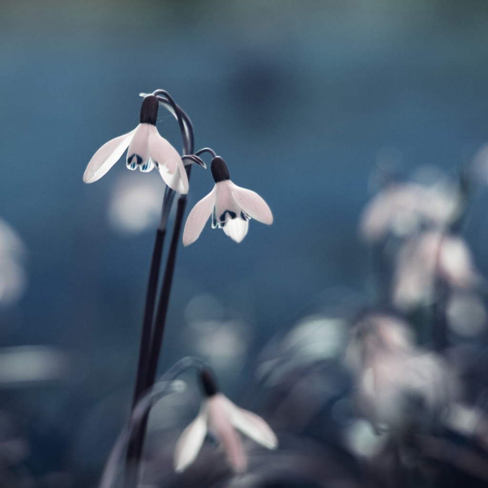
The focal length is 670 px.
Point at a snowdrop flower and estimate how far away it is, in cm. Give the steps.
Location: (141, 151)
Opposite edges: (97, 150), (177, 153)
Span in the image = sqrt((177 - 97)^2 + (153 - 150)^2) = 80 px
Real span: about 2.1 cm
Distance from the camera = focal length * real span / span in the image = 670 * 2.1 / 80 = 17.6 cm
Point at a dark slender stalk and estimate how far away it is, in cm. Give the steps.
Location: (166, 289)
Opposite edges: (130, 485), (183, 113)
Span in the image = sqrt((183 - 130)^2 + (485 - 113)^2) = 376 px
Real span: about 10.6 cm
Distance from the camera = focal length * real span / span in the image = 670 * 10.6 / 376 = 18.9 cm
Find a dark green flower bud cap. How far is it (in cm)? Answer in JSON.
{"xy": [149, 109], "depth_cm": 17.3}
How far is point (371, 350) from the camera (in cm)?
25.4
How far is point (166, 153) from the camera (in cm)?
16.7
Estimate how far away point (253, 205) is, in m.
0.17
